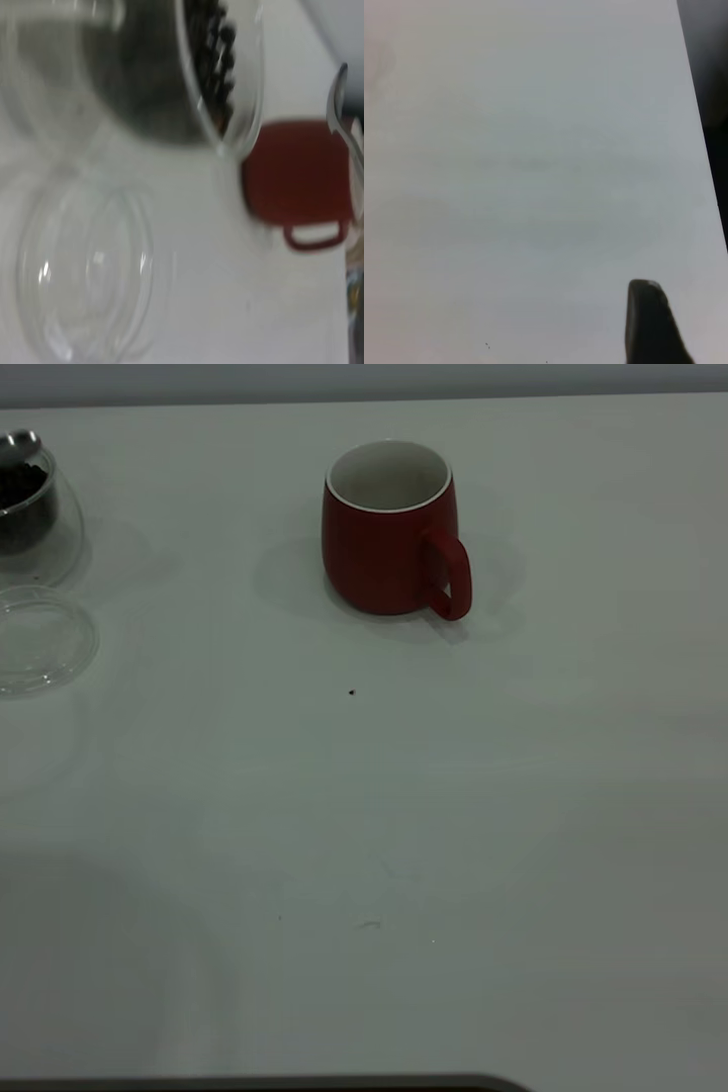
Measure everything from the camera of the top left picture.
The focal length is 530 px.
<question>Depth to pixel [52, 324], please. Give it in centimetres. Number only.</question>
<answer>22.0</answer>
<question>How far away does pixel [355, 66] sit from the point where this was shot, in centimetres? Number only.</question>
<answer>88.5</answer>
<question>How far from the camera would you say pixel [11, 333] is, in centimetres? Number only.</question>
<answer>20.1</answer>
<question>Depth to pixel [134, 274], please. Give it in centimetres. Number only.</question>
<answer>27.6</answer>
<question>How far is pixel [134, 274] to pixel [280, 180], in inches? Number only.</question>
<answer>6.6</answer>
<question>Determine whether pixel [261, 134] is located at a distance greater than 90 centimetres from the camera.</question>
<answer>no</answer>
